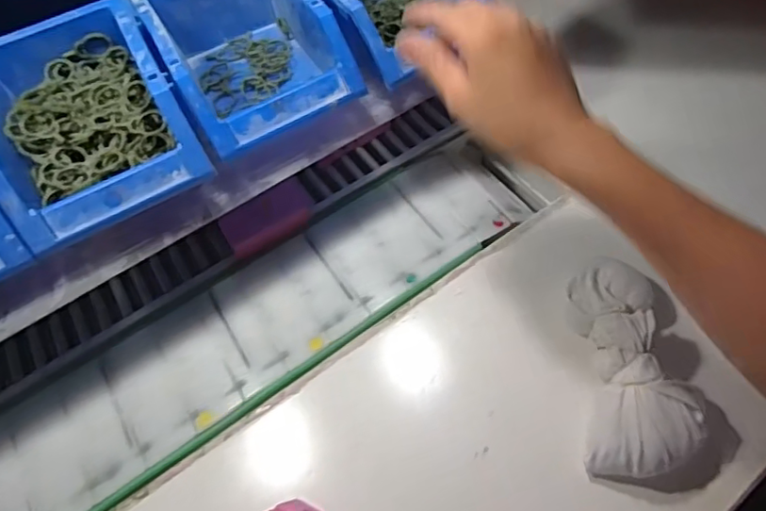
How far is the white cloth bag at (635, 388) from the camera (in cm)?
40.9
